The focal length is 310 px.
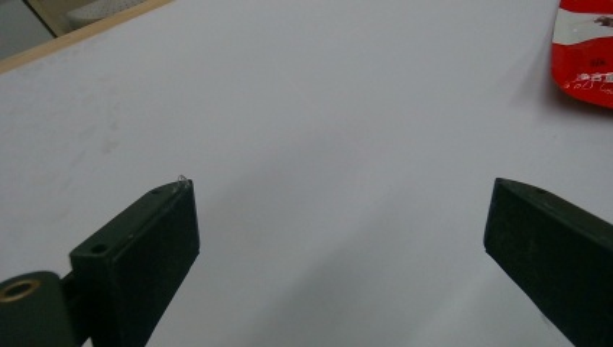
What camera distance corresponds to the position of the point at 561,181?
0.534 feet

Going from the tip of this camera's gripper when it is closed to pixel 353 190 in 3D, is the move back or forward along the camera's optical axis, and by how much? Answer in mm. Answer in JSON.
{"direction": "forward", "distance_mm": 63}

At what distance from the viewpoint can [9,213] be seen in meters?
0.198

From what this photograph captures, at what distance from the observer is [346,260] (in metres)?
0.153

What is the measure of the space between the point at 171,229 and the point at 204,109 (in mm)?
173

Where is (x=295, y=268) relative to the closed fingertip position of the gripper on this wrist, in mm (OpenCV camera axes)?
(-15, 39, 41)

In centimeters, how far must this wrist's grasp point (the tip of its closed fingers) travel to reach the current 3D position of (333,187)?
6.6

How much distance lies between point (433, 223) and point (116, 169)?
200mm

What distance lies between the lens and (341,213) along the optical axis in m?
0.169

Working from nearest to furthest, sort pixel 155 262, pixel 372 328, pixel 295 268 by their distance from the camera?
1. pixel 155 262
2. pixel 372 328
3. pixel 295 268

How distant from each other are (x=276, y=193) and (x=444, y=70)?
15.1 cm

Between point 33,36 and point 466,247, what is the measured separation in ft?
4.755

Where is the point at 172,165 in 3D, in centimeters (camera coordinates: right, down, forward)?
(-8.8, -0.5, 20.5)

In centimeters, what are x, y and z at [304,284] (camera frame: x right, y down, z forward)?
(-0.1, 5.3, 14.9)

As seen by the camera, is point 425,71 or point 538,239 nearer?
point 538,239

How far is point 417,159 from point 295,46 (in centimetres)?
15.0

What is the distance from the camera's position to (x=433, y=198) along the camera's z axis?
0.167 meters

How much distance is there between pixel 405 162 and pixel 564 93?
117mm

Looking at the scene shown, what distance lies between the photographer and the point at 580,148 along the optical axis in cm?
17.3

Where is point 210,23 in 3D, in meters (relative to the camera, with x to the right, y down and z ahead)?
(-0.096, -0.149, 0.310)

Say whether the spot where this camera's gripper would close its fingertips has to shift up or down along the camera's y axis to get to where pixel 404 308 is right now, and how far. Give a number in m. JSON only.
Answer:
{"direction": "down", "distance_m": 0.052}

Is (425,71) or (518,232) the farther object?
(425,71)

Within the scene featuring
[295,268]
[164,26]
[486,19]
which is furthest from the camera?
[164,26]

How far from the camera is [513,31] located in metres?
0.242

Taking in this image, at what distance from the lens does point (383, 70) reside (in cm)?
23.5

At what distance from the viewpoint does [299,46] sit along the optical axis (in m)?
0.267

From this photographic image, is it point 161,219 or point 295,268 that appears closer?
point 161,219
